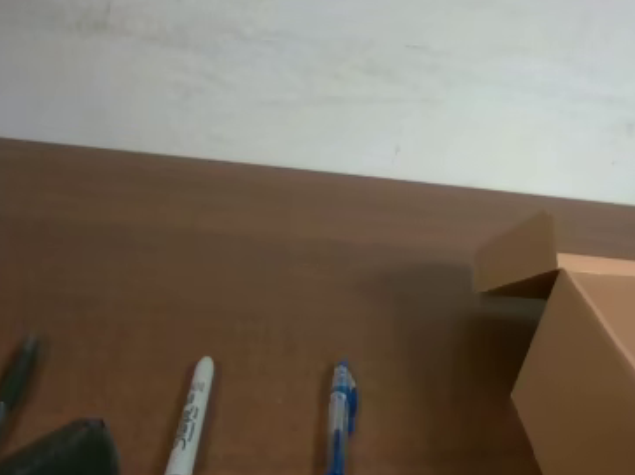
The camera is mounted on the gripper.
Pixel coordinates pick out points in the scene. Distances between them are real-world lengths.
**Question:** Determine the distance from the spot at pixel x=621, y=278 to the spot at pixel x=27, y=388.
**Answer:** about 335 mm

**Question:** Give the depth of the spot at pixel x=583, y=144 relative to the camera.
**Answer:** about 626 mm

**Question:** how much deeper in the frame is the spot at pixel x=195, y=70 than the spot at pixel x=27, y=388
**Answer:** about 252 mm

